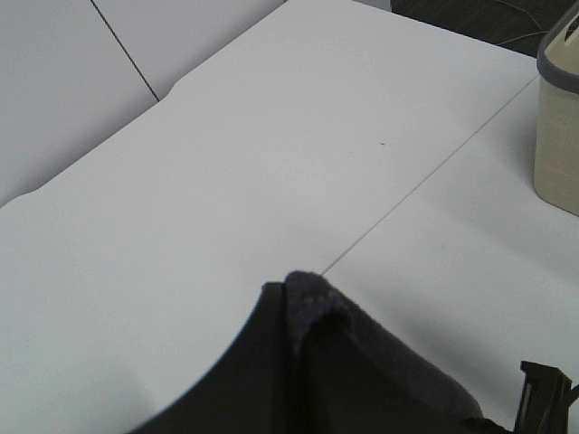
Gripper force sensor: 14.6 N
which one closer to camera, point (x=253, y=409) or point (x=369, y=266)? point (x=253, y=409)
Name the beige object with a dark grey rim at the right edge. A bin or similar container.
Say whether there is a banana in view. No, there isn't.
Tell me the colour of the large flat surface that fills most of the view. The large flat surface is white.
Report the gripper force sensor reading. 14.6 N
